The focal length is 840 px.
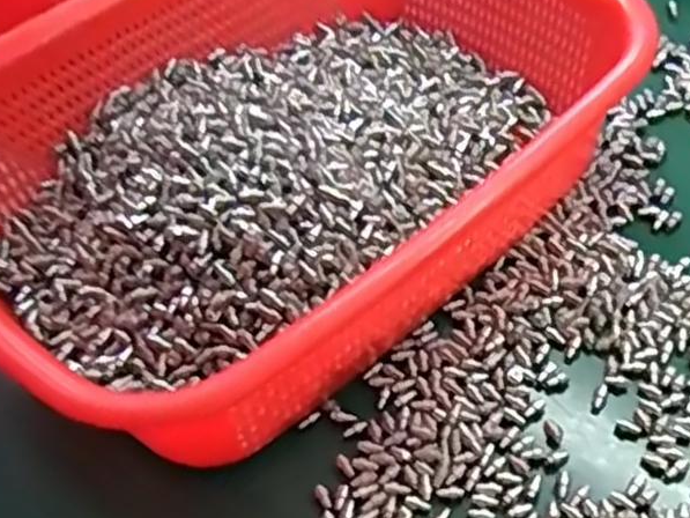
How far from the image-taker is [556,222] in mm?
380

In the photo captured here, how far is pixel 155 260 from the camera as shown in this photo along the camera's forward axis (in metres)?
0.34

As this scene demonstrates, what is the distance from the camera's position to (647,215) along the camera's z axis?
37.9 centimetres

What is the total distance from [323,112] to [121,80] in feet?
0.31

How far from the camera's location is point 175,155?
1.181 ft

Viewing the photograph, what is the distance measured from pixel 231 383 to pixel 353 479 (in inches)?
2.89

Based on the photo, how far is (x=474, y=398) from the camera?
1.063 feet

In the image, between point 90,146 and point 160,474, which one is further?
point 90,146

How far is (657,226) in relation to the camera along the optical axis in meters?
0.38

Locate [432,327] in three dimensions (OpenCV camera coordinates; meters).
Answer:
(0.037, 0.029, 0.350)

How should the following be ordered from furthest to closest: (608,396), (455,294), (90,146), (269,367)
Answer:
(90,146), (455,294), (608,396), (269,367)

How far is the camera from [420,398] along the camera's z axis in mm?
328

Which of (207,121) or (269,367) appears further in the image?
(207,121)

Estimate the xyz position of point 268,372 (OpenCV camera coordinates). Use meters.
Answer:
(-0.023, 0.036, 0.265)

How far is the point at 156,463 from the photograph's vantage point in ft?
1.11

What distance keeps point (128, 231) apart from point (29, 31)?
100mm

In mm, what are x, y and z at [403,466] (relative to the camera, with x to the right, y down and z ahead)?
(22, 78, 309)

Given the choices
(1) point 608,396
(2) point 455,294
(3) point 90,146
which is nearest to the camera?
(1) point 608,396

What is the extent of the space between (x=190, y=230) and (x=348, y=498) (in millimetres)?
120

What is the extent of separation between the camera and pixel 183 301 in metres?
0.34

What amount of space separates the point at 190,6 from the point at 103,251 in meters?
0.14

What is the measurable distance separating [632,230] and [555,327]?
68 mm
